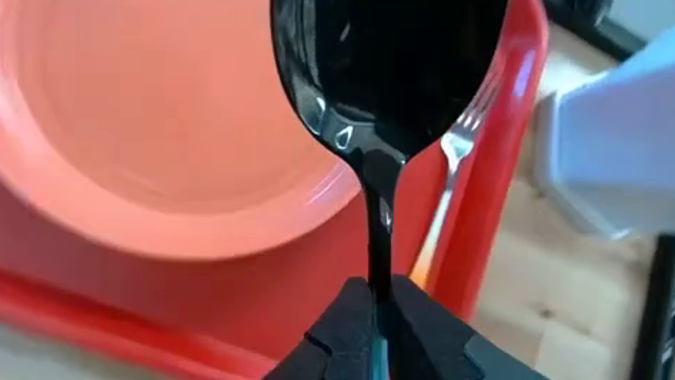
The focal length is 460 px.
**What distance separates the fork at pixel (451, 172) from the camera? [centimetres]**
It's roughly 34.1 centimetres from the lens.

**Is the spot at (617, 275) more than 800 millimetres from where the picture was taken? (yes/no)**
No.

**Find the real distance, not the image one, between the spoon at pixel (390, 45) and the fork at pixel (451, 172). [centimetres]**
They're about 25.6 centimetres apart.

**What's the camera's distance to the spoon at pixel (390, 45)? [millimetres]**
That's 96 millimetres.

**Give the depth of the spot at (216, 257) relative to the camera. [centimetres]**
Roughly 24.3 centimetres from the viewpoint.

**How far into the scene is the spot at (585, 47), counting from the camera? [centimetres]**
39.8 centimetres, roughly.

